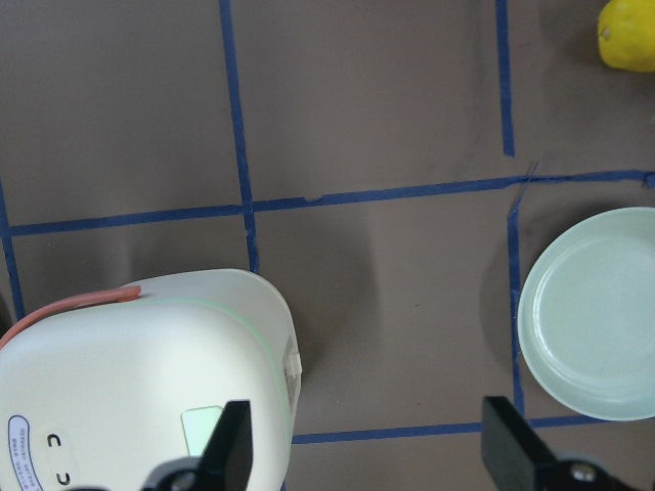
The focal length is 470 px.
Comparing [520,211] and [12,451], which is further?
[520,211]

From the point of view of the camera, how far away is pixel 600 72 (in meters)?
0.421

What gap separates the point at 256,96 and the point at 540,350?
357 mm

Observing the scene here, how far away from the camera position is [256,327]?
316 millimetres

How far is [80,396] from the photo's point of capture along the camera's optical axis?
0.283m

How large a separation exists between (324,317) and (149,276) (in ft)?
0.576

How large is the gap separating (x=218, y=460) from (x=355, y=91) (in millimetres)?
371

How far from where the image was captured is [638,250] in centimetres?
43.4

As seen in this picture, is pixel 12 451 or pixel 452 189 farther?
pixel 452 189

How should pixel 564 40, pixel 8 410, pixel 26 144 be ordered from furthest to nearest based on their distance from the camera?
pixel 26 144, pixel 564 40, pixel 8 410

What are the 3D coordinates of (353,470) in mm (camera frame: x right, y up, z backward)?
(20, -234, -485)

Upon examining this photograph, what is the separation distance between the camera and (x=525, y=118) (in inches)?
16.87

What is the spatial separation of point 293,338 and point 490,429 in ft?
0.949

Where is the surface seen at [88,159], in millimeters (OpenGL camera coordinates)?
(-232, 79, -447)

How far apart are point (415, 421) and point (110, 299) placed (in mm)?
314

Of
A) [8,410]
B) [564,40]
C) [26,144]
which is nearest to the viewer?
[8,410]

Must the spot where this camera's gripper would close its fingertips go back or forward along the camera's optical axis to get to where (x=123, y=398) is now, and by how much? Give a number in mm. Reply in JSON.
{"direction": "forward", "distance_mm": 122}

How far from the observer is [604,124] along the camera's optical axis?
1.400 ft

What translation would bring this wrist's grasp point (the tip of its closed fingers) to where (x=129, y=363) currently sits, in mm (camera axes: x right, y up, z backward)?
(-132, -12, -120)

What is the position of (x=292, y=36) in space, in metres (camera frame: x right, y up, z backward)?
(-0.037, 0.185, -0.425)

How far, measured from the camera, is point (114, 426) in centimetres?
28.4

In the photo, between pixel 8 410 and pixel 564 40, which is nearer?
pixel 8 410

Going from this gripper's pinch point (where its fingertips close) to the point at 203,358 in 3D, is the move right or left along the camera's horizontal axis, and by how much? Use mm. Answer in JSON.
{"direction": "left", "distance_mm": 88}

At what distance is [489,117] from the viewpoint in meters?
0.430

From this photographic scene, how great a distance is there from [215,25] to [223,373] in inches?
12.28

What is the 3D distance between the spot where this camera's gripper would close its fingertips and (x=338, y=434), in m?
0.348

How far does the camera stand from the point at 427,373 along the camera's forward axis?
0.467 metres
